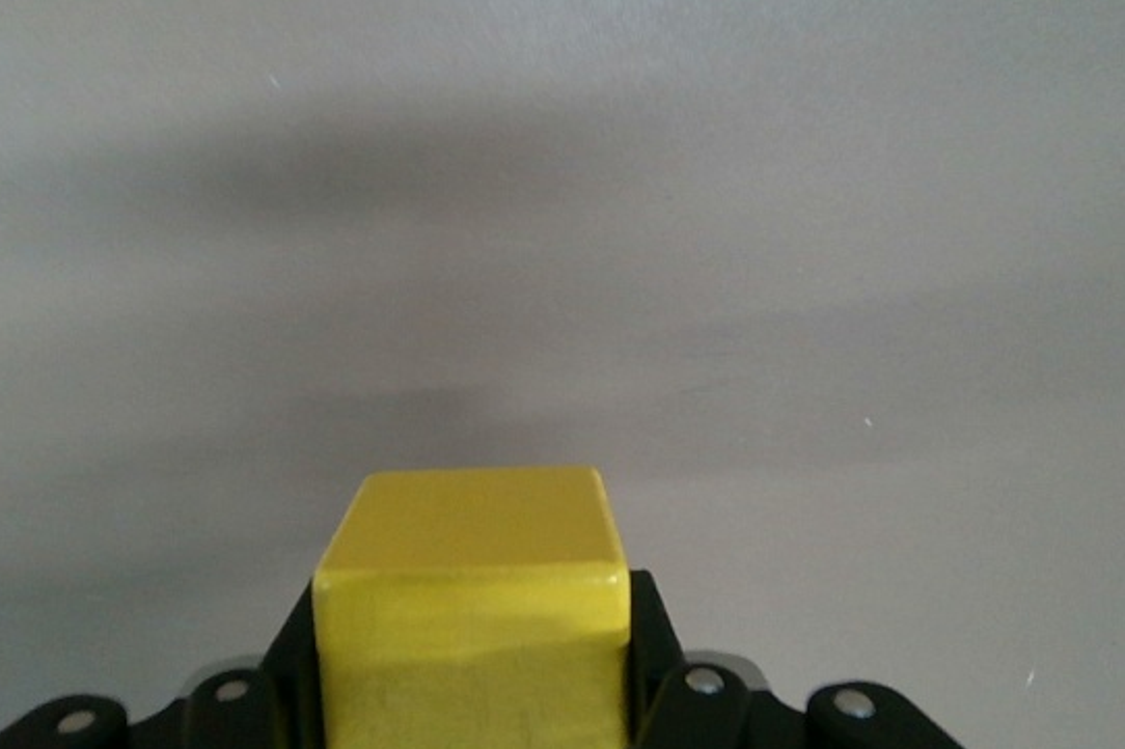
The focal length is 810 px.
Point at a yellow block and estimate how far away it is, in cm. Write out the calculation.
Pixel: (470, 584)
Endpoints: (318, 639), (627, 639)
Apparent span = 627 - 318 = 309 px
Actual span ~ 4.8 cm
Distance = focal length * actual span / apparent span = 810 * 4.8 / 309 = 12.6 cm
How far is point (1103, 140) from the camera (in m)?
0.232
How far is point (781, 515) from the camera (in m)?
0.267
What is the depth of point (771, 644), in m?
0.282
